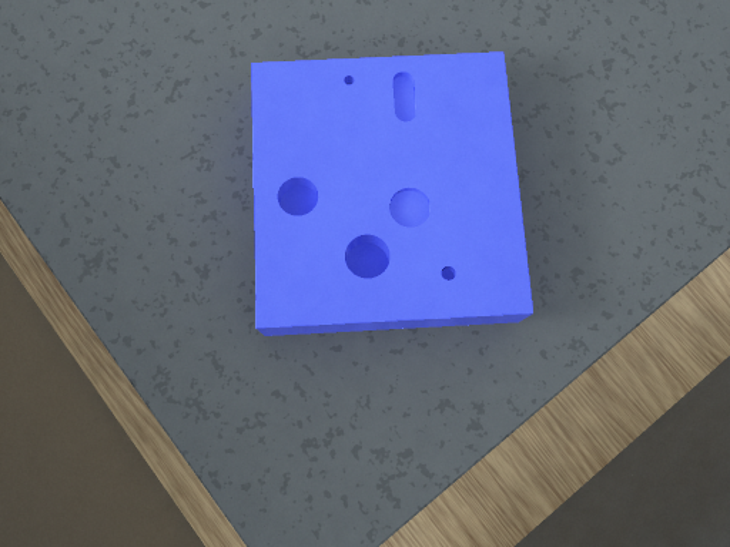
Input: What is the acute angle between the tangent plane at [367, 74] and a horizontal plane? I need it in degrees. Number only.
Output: 0
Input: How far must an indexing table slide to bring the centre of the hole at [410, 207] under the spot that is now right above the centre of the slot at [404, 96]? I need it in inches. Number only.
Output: 4
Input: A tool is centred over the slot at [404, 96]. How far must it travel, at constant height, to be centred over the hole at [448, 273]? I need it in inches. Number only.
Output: 6
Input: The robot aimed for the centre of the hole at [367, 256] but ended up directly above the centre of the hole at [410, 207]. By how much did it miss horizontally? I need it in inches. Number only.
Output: 2
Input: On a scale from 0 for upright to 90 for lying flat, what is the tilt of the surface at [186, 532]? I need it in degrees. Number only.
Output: 1
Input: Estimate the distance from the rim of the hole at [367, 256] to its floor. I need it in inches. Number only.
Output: 1
